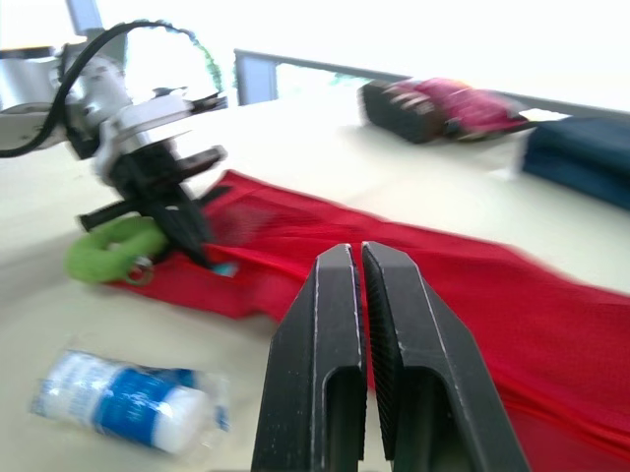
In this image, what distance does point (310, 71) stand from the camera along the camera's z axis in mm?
1101

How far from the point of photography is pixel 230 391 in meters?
0.21

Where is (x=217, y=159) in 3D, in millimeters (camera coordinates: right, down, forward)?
(-78, -60, 299)

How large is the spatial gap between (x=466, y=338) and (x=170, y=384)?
17.3 cm

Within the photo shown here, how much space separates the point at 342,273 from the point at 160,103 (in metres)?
0.25

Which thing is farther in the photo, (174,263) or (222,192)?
(222,192)

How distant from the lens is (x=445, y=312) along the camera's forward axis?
0.224 ft

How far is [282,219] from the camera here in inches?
13.05

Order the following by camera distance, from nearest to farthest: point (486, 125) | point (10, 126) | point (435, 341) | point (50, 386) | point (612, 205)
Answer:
point (435, 341) < point (50, 386) < point (10, 126) < point (612, 205) < point (486, 125)

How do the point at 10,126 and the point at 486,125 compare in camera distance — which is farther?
the point at 486,125

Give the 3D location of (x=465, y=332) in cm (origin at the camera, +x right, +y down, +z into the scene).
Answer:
(2.6, 1.7, 6.5)

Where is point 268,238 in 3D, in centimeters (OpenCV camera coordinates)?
(-3.8, 0.1, 30.4)

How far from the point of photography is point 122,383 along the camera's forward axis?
0.19m

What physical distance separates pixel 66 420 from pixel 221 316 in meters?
0.10

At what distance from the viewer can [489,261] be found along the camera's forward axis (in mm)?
268

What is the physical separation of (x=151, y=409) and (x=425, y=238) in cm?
22.4

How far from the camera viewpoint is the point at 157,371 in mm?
203

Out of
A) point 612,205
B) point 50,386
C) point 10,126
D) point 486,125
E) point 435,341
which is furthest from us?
point 486,125

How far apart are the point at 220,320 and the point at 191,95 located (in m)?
0.17

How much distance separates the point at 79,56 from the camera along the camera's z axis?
0.845 ft

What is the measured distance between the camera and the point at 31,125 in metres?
0.28

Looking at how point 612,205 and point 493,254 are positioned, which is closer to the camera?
point 493,254

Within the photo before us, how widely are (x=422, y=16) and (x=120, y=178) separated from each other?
2.552 ft
